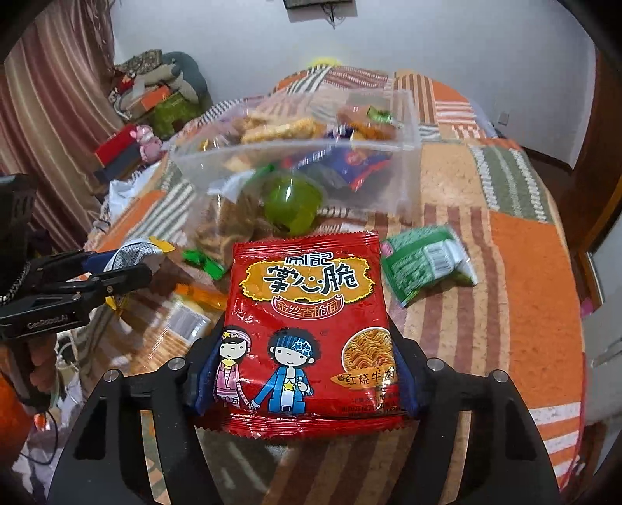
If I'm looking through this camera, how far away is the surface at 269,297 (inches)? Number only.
4.0
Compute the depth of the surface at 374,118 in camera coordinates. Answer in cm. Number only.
20.9
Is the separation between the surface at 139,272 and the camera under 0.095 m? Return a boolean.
False
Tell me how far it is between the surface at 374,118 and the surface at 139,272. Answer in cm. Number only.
25.7
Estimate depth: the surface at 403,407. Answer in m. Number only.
0.065
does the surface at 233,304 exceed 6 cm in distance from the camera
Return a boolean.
True
